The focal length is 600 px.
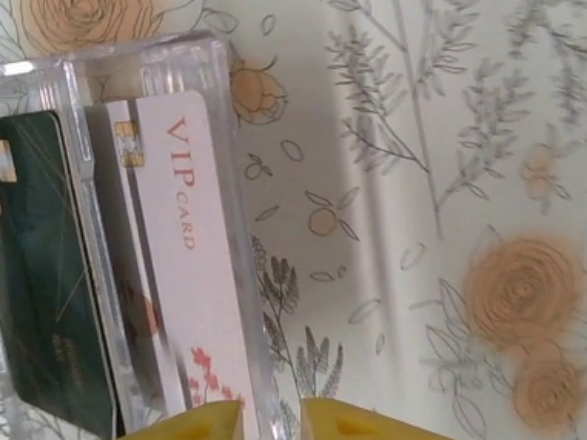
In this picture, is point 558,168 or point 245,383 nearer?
point 245,383

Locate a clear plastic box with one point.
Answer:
(79,76)

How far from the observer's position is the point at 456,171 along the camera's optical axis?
203 mm

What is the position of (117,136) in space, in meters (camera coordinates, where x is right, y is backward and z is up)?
(-0.042, -0.140, 0.020)

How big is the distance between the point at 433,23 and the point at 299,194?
69 mm

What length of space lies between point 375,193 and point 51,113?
10.6 centimetres

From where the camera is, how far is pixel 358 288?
206 millimetres

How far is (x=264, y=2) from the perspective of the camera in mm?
181

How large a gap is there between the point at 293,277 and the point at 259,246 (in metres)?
0.02

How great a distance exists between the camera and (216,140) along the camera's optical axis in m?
0.13

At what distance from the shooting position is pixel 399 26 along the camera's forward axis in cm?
19.0

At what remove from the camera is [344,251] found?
0.663ft

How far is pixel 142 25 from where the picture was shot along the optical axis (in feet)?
0.58

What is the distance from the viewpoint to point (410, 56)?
192 millimetres

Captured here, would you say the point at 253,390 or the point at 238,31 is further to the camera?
the point at 238,31

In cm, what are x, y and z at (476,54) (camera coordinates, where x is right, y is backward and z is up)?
(5.9, -19.6, 5.4)

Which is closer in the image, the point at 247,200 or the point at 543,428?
the point at 247,200

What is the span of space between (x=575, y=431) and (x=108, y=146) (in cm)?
20.1
